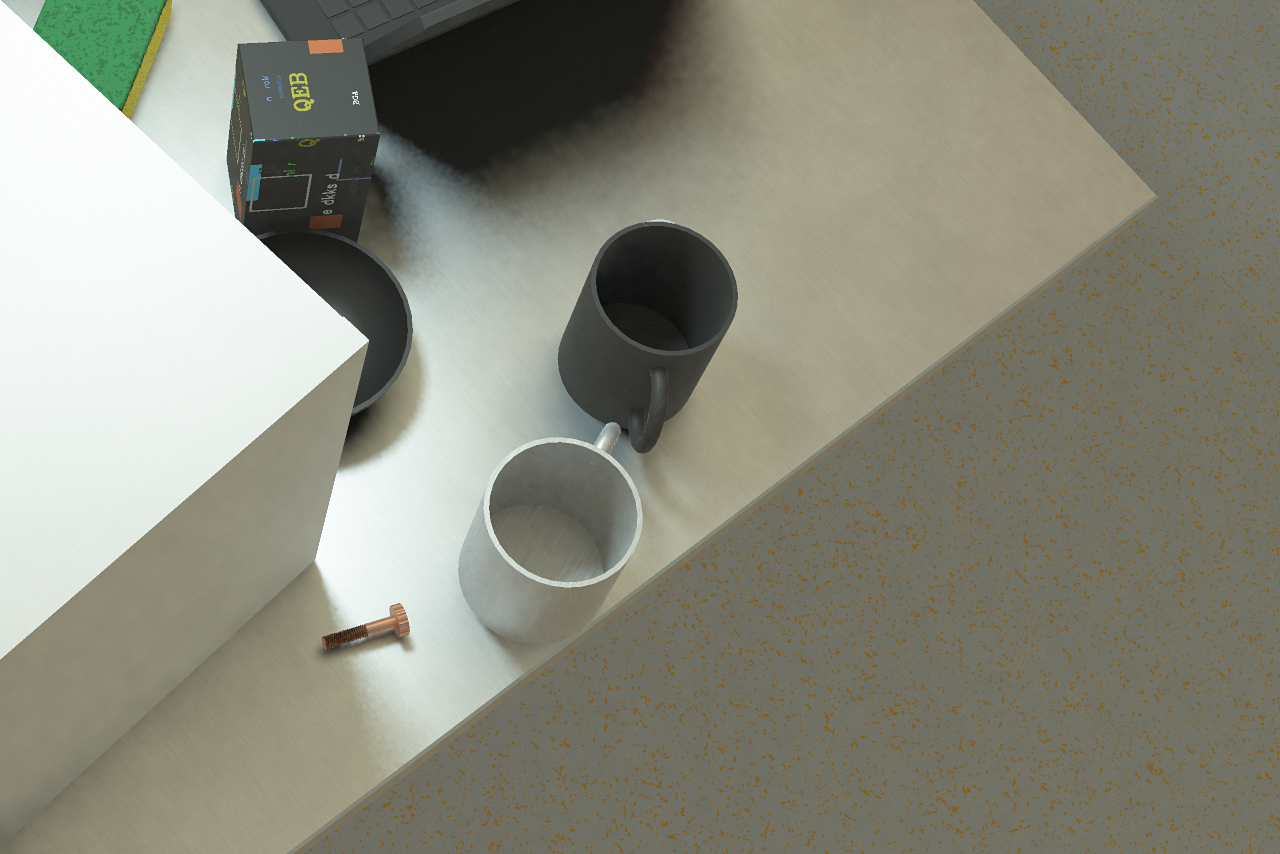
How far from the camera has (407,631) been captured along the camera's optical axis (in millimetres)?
1273

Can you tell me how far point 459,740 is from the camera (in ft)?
7.264

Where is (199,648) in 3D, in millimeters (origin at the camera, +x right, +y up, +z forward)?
(-243, -122, 1221)

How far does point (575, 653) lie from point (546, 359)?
94.1 centimetres

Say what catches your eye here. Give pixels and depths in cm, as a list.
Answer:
- mug [552,536]: 132.7 cm

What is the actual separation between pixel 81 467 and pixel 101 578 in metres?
0.051

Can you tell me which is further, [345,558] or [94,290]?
[345,558]

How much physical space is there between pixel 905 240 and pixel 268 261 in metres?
0.559

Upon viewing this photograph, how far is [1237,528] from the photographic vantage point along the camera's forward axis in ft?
8.247

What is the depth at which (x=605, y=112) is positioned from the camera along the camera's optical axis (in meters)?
1.463

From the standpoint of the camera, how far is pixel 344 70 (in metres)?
1.279

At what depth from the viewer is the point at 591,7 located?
1.495m

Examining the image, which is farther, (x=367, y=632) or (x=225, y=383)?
(x=367, y=632)

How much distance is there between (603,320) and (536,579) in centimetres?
16.4

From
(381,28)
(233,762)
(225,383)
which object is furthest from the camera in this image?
(381,28)

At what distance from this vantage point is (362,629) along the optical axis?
1.268 metres

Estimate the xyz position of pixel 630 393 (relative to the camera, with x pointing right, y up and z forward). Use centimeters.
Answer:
(-0.6, 2.0, 132.7)

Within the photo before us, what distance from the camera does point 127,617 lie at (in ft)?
3.451
